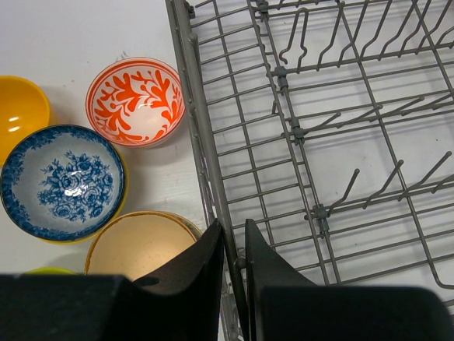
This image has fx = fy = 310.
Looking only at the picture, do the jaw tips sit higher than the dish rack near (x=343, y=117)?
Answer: no
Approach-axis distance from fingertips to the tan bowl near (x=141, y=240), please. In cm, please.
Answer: 7.5 centimeters
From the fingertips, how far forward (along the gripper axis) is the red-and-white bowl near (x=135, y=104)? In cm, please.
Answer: 24.9 centimeters
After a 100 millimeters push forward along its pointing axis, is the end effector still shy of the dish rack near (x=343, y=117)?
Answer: yes
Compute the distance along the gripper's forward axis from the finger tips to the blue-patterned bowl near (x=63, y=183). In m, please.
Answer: 0.142 meters
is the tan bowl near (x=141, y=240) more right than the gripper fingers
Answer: no
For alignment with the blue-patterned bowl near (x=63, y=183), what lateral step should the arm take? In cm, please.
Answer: 20.8 centimeters to the left
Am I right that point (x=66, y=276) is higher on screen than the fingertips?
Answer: no
